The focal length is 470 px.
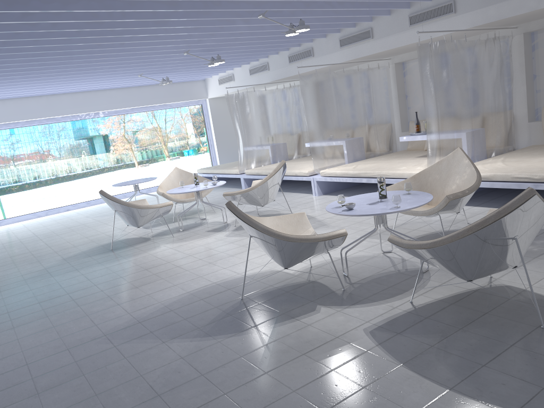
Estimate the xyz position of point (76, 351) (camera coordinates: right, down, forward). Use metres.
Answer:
(-1.29, 0.97, 3.10)

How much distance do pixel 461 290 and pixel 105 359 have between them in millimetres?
2322

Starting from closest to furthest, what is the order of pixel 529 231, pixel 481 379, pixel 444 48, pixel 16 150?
pixel 481 379
pixel 529 231
pixel 444 48
pixel 16 150

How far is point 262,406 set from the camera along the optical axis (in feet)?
7.21

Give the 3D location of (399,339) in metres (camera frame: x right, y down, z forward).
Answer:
(0.71, 0.75, 2.61)

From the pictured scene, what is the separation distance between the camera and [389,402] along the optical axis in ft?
6.82

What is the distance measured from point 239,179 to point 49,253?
548 cm

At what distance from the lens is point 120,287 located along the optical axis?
4.32 m

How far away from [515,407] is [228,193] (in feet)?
14.4

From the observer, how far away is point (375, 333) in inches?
107

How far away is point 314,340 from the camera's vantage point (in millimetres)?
2745

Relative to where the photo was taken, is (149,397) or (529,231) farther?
(529,231)

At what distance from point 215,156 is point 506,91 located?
738 cm

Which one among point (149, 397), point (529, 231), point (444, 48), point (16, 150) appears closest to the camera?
point (149, 397)

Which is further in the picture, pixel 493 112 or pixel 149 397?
pixel 493 112

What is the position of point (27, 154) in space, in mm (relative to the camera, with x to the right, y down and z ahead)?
(-5786, -1162, 11143)

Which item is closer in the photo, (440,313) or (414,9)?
(440,313)

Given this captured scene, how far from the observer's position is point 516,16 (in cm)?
540

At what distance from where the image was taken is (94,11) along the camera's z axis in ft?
13.7

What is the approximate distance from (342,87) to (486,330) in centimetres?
558

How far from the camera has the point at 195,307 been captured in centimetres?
354

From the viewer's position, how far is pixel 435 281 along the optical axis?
3332mm

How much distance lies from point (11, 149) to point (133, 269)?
7.92m
